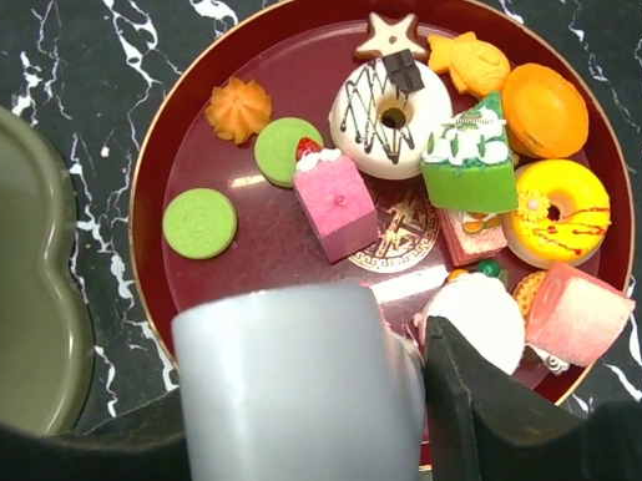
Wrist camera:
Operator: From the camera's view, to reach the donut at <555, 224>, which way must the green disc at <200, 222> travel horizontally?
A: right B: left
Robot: A
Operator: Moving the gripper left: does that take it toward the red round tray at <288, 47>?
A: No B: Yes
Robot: B
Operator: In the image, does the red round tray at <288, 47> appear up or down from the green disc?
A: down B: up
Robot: B
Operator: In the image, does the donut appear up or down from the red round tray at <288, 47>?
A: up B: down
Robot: B
